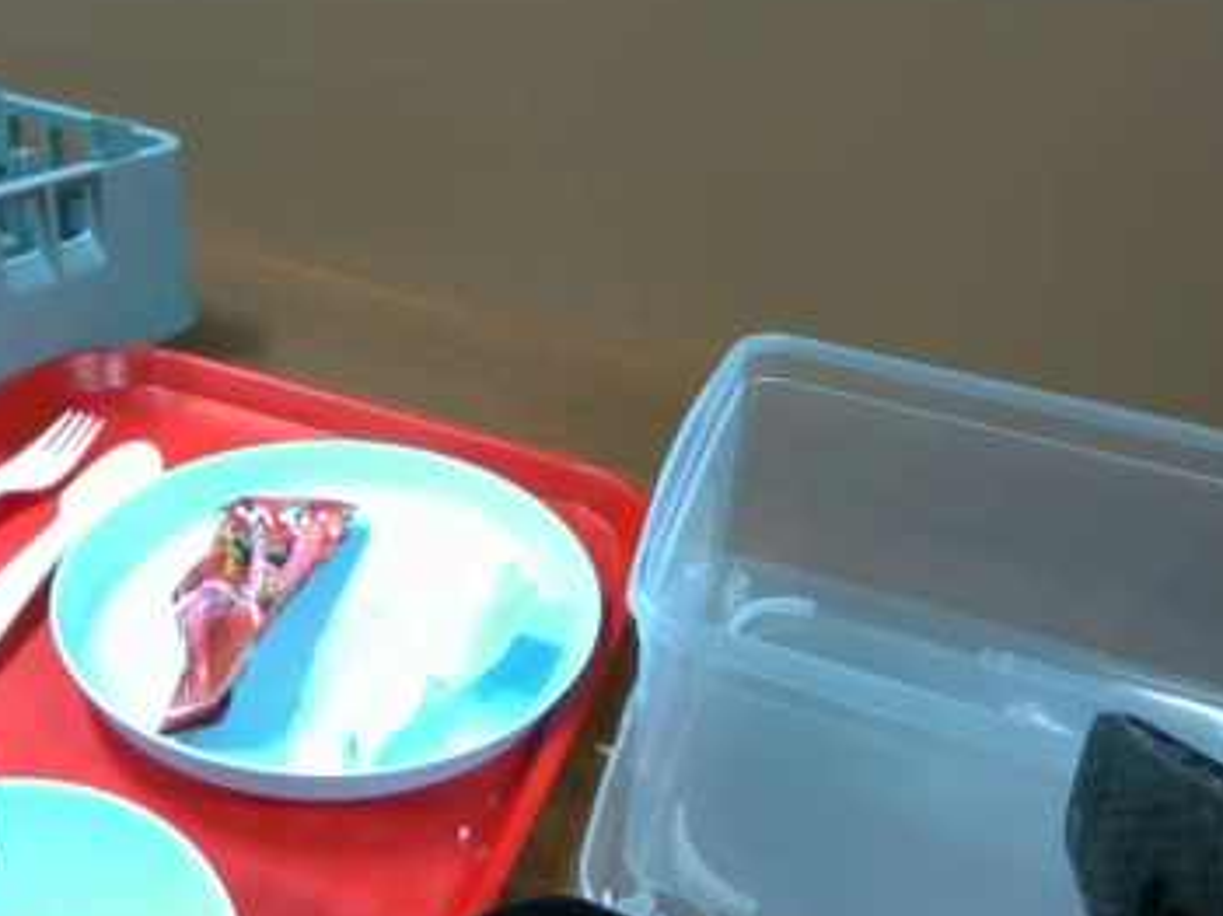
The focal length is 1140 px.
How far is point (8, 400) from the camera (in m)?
0.495
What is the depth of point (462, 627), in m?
0.398
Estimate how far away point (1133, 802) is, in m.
0.086
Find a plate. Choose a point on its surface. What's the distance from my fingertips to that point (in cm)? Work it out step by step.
Where the fingertips would meet: at (525, 766), depth ≈ 9.5 cm
Plate: at (442, 508), depth ≈ 45.8 cm
Ahead = object depth - fingertip depth = 45.8 - 9.5 = 36.3 cm
Right of the fingertips ≈ -3.4 cm
Down from the fingertips ≈ 2.9 cm
Total distance = sqrt(ahead^2 + right^2 + down^2) = sqrt(36.3^2 + (-3.4)^2 + 2.9^2) = 36.6 cm
